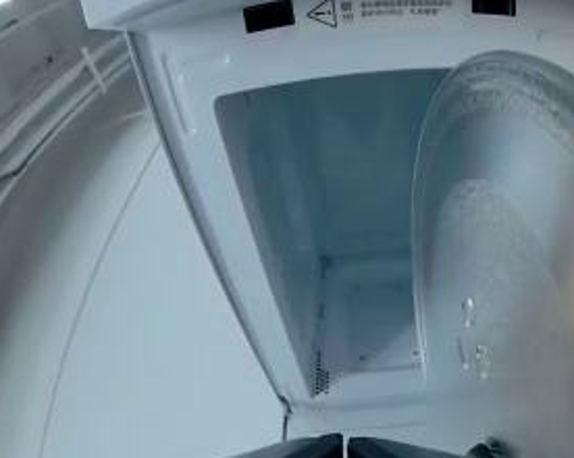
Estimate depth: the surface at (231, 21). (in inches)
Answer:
5.4
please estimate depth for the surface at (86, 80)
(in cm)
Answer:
230.3
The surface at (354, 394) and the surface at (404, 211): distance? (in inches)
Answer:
11.3
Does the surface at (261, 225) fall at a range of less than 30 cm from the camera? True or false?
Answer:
True.
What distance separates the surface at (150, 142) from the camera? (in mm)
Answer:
2195
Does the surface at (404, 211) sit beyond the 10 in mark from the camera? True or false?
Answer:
True.
